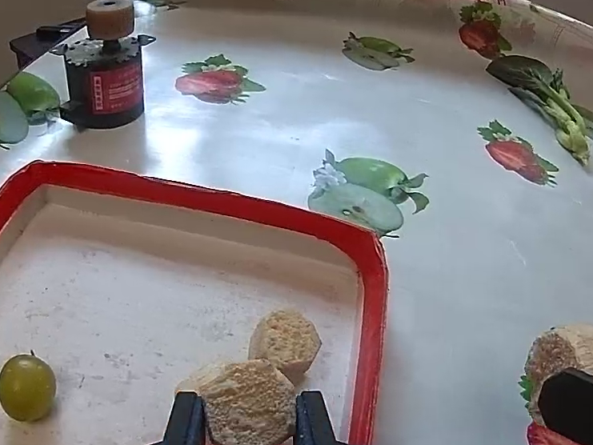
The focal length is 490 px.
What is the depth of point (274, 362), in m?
0.191
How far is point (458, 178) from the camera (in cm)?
33.6
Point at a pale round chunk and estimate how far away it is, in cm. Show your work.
Pixel: (282, 337)
Endpoints: (257, 325), (314, 357)
Span in the image = √((314 - 257)² + (357 - 325)²) = 65 px
Actual span ≈ 2.7 cm
Distance from the camera = focal length × actual span / span in the image = 490 × 2.7 / 65 = 20.4 cm
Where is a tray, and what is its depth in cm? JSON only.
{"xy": [131, 279], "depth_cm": 24.8}
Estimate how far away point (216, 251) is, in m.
0.265
